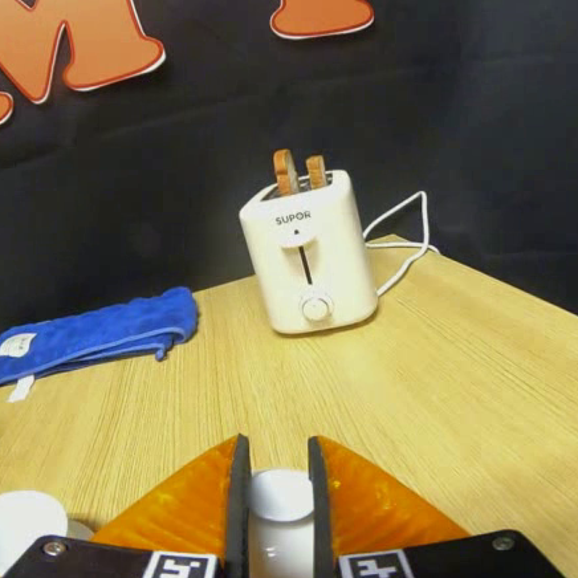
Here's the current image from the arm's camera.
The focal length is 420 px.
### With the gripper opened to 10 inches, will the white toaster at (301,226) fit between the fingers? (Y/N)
Y.

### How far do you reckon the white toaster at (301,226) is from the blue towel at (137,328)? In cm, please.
28.6 centimetres.

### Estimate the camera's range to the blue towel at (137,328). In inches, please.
21.5 inches.

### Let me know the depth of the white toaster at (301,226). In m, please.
0.416 metres.

